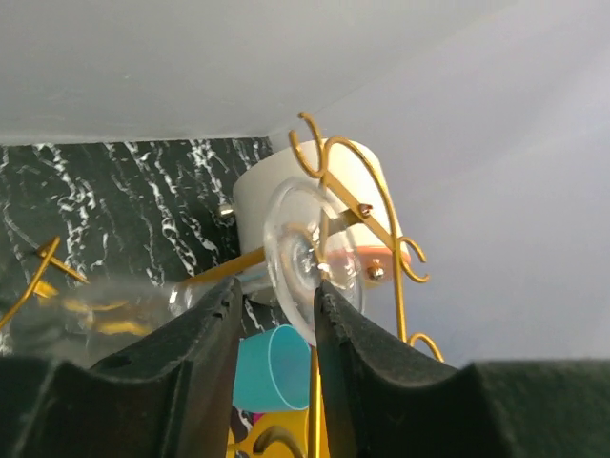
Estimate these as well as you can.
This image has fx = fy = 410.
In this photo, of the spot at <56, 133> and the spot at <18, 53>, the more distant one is the spot at <56, 133>.
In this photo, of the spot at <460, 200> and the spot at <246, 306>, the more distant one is the spot at <460, 200>.
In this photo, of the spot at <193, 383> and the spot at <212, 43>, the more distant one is the spot at <212, 43>.
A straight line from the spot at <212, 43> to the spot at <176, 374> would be 444mm long.
